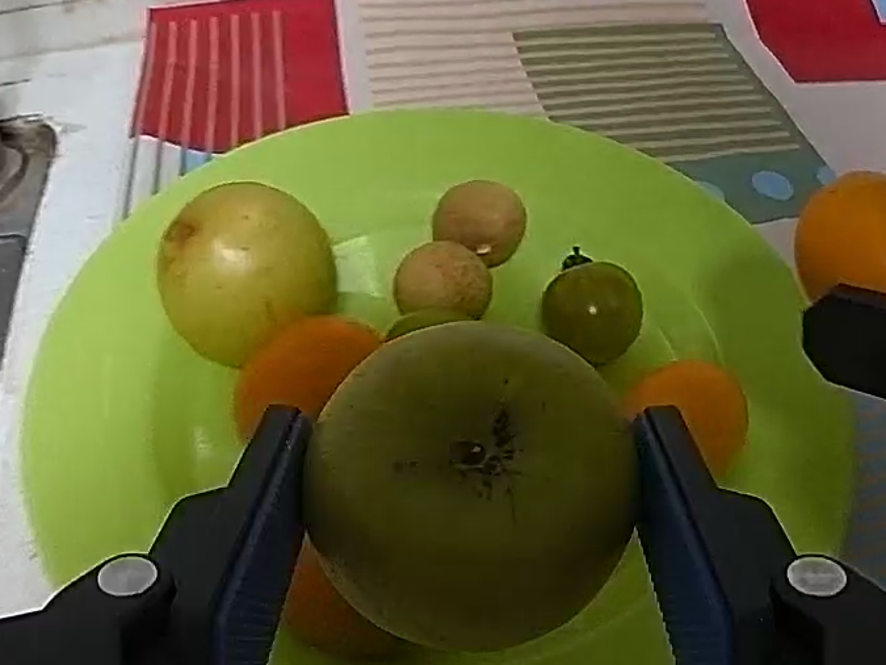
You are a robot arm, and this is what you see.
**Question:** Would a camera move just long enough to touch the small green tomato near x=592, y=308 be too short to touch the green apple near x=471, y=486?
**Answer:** No.

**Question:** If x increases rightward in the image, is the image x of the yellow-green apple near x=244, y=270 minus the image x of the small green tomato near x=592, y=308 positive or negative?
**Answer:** Negative.

